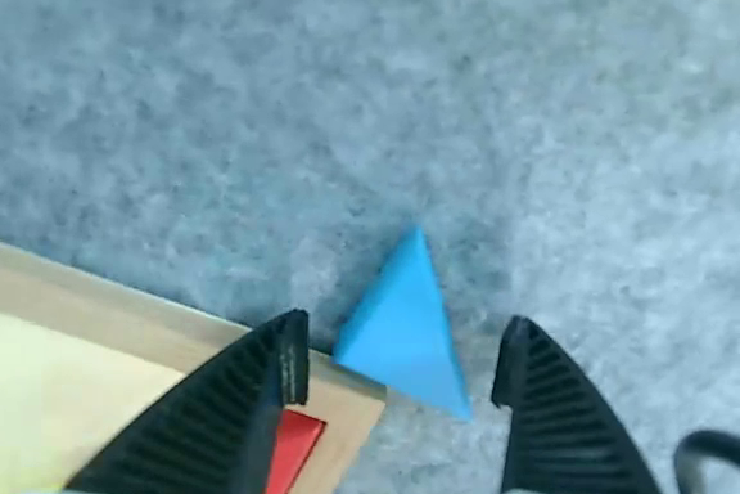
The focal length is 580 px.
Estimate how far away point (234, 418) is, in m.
0.091
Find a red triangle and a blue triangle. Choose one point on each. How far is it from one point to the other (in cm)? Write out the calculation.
Red triangle: at (298, 431), depth ≈ 12.1 cm
Blue triangle: at (396, 338), depth ≈ 11.3 cm
Gap across the image ≈ 2.9 cm
Depth gap = 12.1 − 11.3 = 0.8 cm
Straight-line distance = √(gap across the image² + depth gap²) = √(2.9² + 0.8²) = 3.0 cm
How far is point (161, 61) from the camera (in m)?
0.102
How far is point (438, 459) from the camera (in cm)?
14.2
